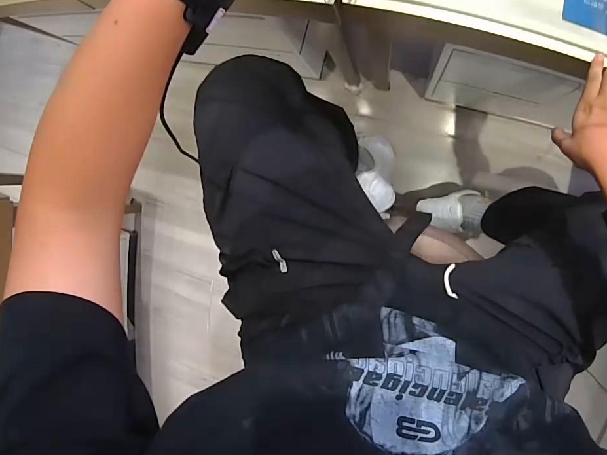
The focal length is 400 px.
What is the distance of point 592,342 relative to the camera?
1.398ft

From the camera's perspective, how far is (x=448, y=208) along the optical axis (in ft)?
2.785

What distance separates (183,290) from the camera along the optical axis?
1345mm

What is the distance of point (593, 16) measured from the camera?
1.236ft

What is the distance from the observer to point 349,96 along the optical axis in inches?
45.46

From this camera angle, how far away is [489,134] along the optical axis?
1023mm

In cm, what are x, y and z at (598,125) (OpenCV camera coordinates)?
(34.0, -11.7, 36.7)

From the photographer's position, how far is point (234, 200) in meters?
0.511

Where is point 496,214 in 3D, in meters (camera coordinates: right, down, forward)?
(0.389, -0.023, 0.749)

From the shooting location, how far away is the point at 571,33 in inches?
15.27

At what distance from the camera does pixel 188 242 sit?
1327mm
